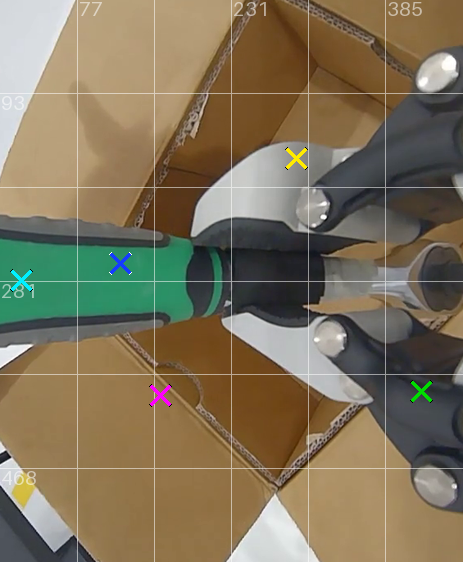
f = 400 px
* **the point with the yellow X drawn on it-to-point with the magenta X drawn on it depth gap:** 25 centimeters
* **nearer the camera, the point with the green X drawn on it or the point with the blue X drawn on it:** the point with the green X drawn on it
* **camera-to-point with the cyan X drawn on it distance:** 8 centimeters
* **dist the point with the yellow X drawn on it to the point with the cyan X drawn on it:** 7 centimeters
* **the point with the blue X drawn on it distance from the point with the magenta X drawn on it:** 27 centimeters
